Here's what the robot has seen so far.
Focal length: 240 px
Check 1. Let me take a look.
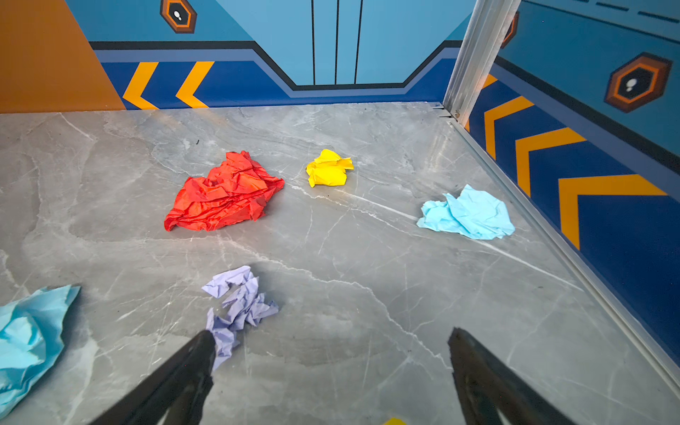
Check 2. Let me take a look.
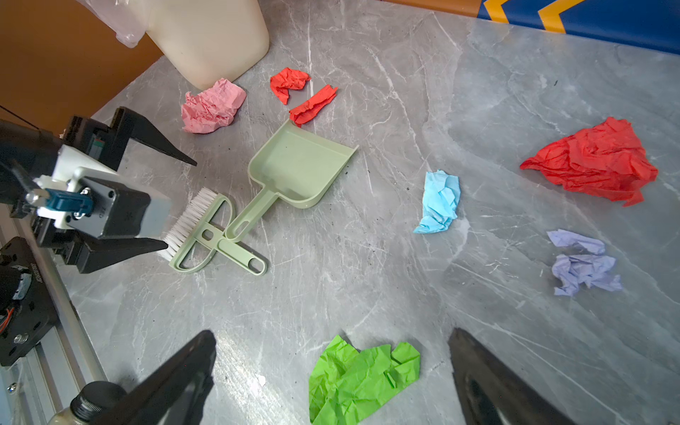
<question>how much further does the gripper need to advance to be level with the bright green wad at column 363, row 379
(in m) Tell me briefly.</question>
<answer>Approx. 0.064 m.</answer>
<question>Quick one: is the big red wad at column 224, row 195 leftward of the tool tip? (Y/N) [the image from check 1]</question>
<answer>Y.</answer>
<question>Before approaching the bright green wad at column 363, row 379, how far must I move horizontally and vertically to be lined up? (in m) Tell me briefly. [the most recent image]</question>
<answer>0.030 m right and 0.141 m down, then it's aligned.</answer>
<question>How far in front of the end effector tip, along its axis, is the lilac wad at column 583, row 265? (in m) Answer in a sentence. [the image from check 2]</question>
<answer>It's 0.104 m.</answer>
